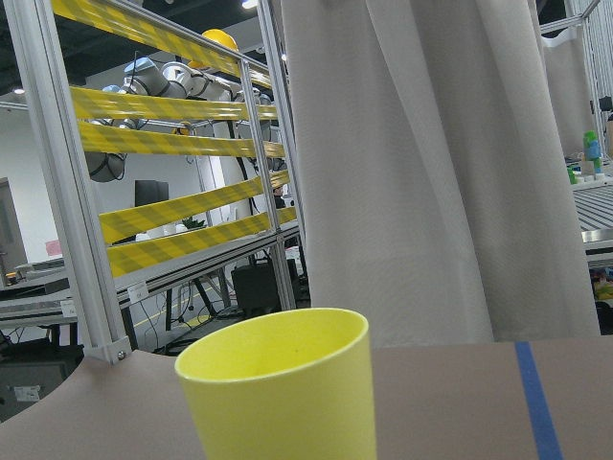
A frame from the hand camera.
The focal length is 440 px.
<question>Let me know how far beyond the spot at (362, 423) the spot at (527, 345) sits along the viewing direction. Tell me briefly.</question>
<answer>0.167 m farther.</answer>
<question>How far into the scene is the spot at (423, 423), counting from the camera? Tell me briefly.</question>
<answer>Depth: 0.260 m.</answer>
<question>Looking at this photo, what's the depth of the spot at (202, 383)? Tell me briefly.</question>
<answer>I'd estimate 0.147 m.</answer>
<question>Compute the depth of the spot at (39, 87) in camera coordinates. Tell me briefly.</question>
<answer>Maybe 0.416 m.</answer>
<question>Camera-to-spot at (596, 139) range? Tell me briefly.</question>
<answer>Roughly 1.570 m from the viewpoint.</answer>
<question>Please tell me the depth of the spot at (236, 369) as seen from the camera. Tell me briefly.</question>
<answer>The camera is 0.199 m from the spot at (236, 369).</answer>
